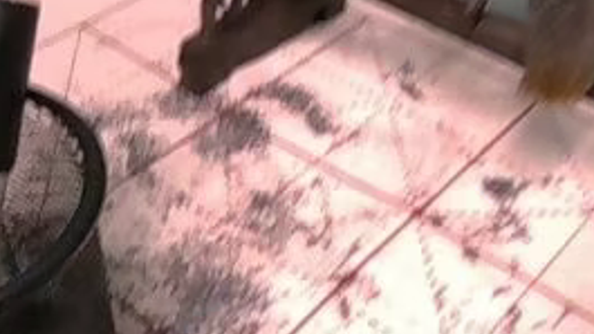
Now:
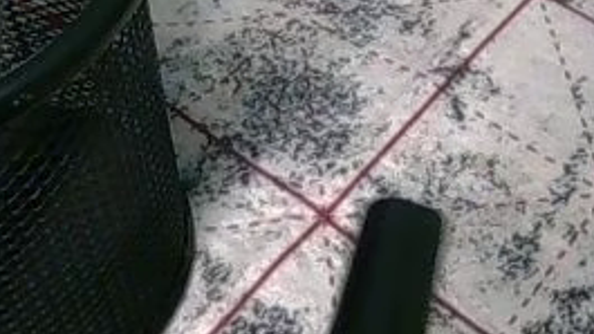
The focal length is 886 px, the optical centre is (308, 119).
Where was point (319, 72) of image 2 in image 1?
[240, 277]
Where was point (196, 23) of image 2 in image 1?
[147, 235]
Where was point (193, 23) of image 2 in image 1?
[145, 235]
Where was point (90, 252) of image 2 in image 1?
out of view
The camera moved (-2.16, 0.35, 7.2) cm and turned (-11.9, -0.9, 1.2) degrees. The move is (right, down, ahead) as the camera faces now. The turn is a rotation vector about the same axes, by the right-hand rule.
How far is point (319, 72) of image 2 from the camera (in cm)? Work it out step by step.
Match in image 1: (240, 277)
Lens distortion: small
With the camera's turn undone = (240, 277) rotated by (11.9, 0.9, -1.2) degrees = (256, 92)
Disparity in x = 256 - 319 = -63 px
Pixels from centre = 256 - 308 = -52 px
Depth = (focal length · move right - pixels from centre · move ahead) / disparity = (886 · (-2.16) - (-52) · 7.2) / (-63) = (-1913.76 - (-374.4)) / (-63) = -1539.36 / (-63) = 24.4 cm
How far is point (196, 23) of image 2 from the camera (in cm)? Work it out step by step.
Match in image 1: (147, 235)
Lens distortion: small
With the camera's turn undone = (147, 235) rotated by (11.9, 0.9, -1.2) degrees = (163, 53)
Disparity in x = 163 - 196 = -33 px
Pixels from centre = 163 - 308 = -145 px
Depth = (focal length · move right - pixels from centre · move ahead) / disparity = (886 · (-2.16) - (-145) · 7.2) / (-33) = (-1913.76 - (-1044)) / (-33) = -869.76 / (-33) = 26.4 cm
